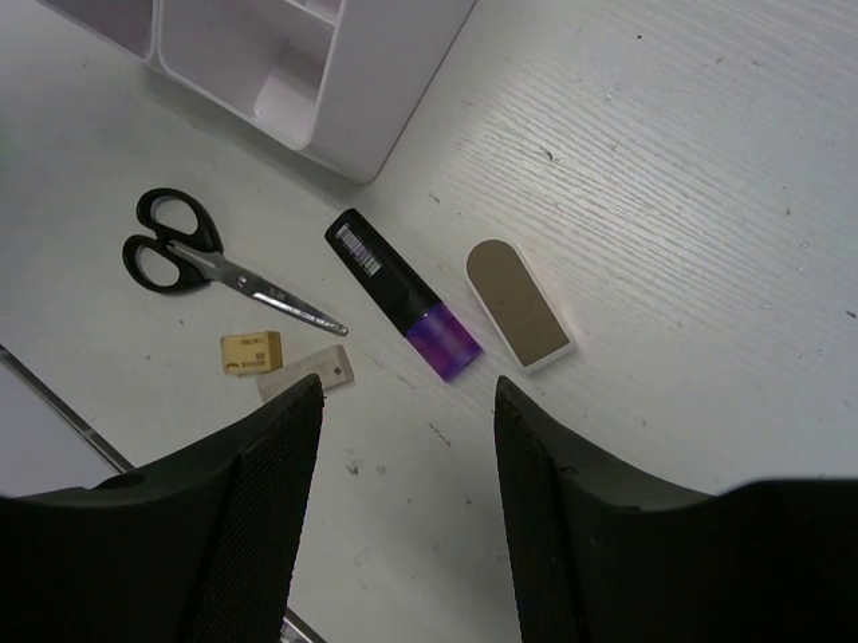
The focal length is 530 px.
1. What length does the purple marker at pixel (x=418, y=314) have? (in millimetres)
105 millimetres.
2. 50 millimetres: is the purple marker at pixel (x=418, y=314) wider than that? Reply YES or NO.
NO.
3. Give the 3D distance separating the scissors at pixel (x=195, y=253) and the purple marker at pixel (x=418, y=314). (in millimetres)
152 millimetres.
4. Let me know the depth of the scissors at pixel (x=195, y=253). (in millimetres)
318 millimetres.
